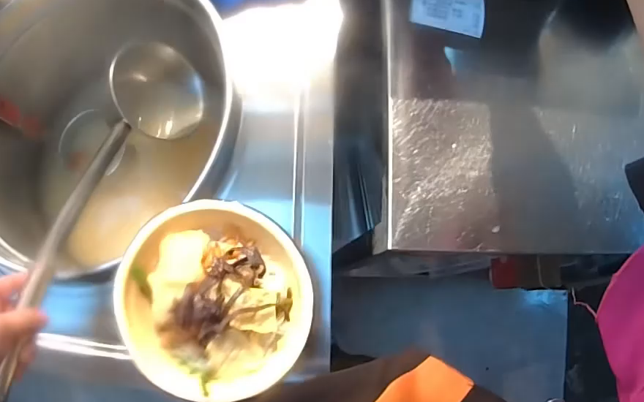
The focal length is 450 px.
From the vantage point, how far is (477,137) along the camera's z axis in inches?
16.06

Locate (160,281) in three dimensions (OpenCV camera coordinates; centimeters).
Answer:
(-15.6, 7.8, 40.9)

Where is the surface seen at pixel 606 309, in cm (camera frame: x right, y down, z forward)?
(19.6, 7.6, 25.9)

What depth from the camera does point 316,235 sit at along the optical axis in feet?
1.588

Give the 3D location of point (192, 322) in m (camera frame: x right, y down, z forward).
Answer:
(-0.118, 0.111, 0.388)

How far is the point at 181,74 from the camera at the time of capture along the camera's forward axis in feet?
2.139

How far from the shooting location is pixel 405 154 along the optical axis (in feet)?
1.321

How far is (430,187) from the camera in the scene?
39.7 centimetres

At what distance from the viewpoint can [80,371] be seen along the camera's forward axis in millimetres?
1067

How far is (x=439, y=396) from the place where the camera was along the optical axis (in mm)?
253

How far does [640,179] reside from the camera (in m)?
0.232

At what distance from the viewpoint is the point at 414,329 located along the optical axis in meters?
1.183
